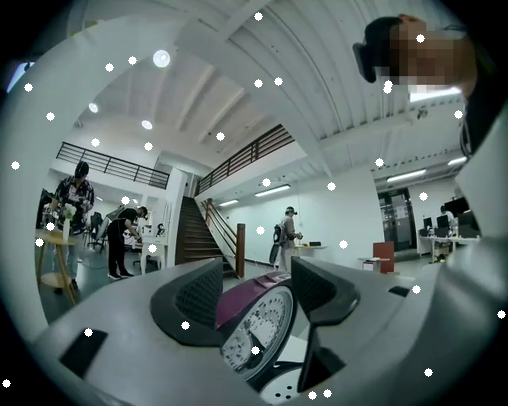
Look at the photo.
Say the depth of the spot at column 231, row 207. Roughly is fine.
5.4 metres
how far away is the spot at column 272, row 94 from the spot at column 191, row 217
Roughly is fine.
4.4 metres
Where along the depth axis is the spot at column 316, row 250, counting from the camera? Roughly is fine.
2.3 metres
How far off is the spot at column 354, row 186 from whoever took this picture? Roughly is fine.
2.4 metres
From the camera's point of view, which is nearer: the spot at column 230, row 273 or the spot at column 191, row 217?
The spot at column 230, row 273
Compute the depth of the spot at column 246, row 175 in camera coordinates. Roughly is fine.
3.1 metres
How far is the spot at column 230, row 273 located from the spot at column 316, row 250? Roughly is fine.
2.0 metres
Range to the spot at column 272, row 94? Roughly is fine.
1.0 metres
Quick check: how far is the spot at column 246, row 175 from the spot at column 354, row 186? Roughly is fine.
2.7 metres
